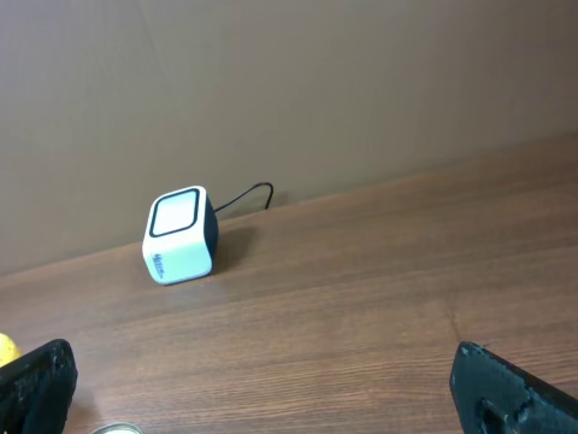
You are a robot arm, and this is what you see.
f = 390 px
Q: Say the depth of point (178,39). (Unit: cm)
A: 54.6 centimetres
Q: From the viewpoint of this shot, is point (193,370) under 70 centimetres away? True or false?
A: true
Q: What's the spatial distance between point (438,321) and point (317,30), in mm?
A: 406 millimetres
